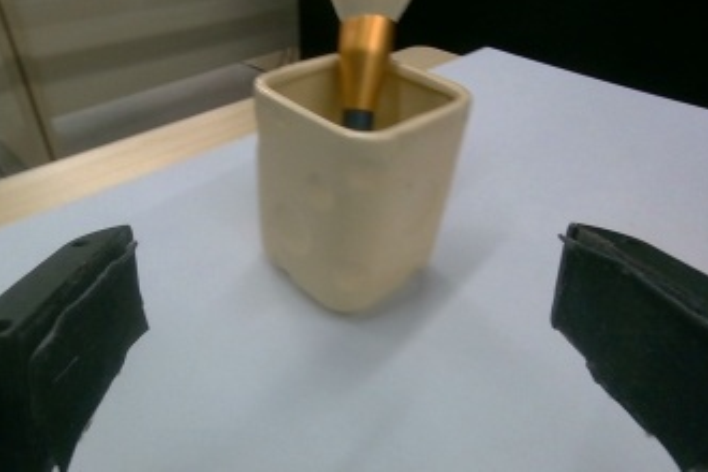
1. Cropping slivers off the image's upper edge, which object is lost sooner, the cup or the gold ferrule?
the gold ferrule
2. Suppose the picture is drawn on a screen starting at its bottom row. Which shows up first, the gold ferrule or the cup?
the cup
